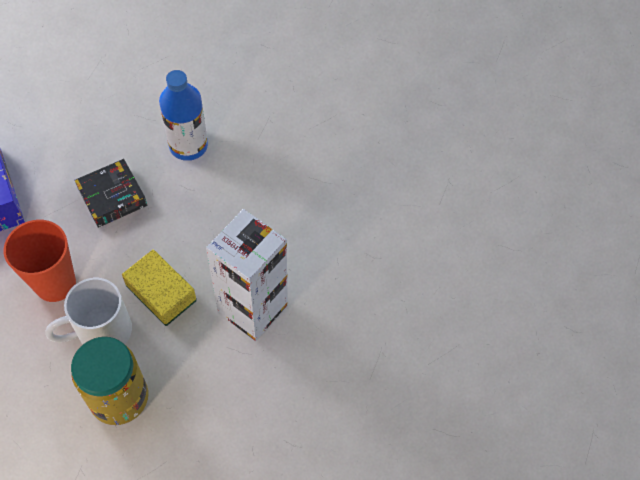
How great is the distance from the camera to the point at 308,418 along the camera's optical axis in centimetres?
122.2

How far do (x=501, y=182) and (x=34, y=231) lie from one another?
712 millimetres

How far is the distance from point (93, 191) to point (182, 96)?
0.672 ft

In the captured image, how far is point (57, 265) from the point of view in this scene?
3.933ft

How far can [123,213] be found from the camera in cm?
135.9

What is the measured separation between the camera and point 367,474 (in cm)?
118.7

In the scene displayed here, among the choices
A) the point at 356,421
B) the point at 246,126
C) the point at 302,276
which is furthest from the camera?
the point at 246,126

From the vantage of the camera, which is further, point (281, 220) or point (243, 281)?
point (281, 220)

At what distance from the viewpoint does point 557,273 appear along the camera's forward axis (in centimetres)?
133.9

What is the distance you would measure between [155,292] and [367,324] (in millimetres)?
307

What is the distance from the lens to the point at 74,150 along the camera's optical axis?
1.422m

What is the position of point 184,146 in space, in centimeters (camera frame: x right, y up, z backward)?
(-21.0, 14.5, -138.3)

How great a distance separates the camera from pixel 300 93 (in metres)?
1.488

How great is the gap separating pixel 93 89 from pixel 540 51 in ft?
2.512

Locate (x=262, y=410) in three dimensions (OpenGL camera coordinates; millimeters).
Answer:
(-79, -235, -1226)

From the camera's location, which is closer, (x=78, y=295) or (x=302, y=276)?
(x=78, y=295)

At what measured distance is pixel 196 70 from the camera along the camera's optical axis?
4.940ft
